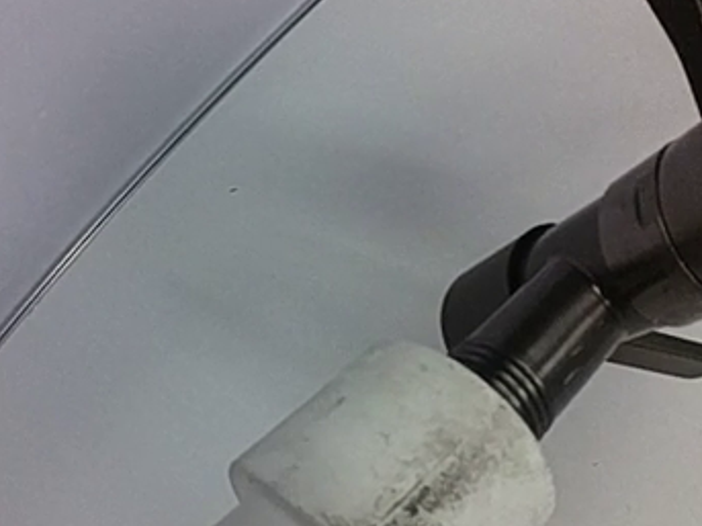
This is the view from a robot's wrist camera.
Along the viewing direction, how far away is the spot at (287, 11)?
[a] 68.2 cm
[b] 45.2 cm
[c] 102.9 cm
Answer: a
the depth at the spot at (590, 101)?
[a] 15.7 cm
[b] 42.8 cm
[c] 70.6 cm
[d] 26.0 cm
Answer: b
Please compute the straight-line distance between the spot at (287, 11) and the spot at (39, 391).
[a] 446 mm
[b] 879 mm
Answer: a
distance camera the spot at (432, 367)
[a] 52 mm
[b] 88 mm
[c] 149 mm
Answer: b
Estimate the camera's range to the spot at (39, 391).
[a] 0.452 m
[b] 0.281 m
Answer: a
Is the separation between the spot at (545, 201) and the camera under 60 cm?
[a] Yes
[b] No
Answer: a
